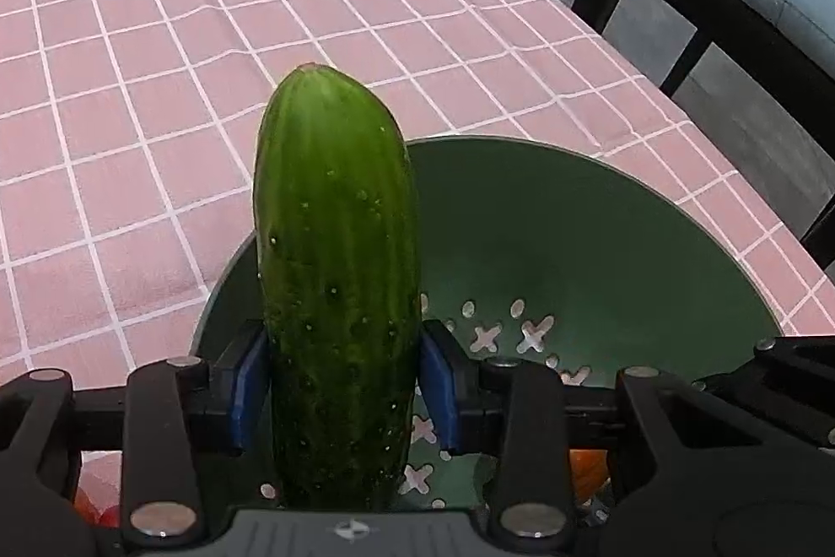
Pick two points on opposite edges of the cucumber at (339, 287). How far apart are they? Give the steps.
True span ≈ 3.2 cm
Edge pixels: (261, 291), (419, 284)
Span in pixels = √((419 - 261)² + (291 - 284)²) = 158 px
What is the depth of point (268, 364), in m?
0.131
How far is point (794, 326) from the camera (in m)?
0.282
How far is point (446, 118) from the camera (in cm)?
33.6
